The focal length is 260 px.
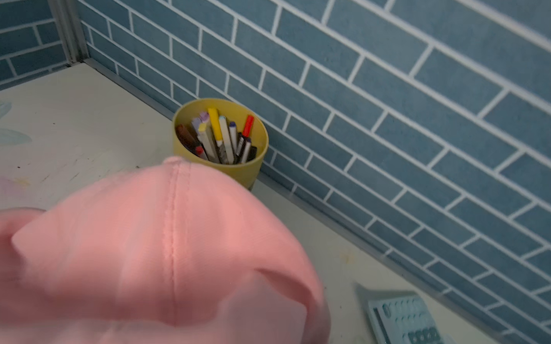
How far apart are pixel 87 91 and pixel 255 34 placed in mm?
370

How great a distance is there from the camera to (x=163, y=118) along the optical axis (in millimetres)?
536

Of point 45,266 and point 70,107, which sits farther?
point 70,107

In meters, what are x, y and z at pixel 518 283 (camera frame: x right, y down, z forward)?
(0.388, 0.168, 0.407)

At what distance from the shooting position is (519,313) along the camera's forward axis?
0.431 m

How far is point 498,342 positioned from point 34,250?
66.6 centimetres

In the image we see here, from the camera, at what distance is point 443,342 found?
0.401m

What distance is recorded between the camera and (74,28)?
0.570 metres

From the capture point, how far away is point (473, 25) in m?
0.292

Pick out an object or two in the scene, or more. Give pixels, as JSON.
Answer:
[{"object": "cap", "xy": [136, 262]}]

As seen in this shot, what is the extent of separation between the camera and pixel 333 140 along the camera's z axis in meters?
0.433

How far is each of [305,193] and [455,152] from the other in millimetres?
252

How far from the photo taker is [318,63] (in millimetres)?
384

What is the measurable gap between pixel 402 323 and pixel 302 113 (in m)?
0.345

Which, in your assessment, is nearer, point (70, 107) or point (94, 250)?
point (94, 250)

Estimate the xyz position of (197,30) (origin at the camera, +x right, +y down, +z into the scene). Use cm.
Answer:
(-12.9, -21.4, 45.1)

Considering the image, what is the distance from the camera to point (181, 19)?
0.453 metres

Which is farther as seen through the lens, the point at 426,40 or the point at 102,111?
the point at 102,111
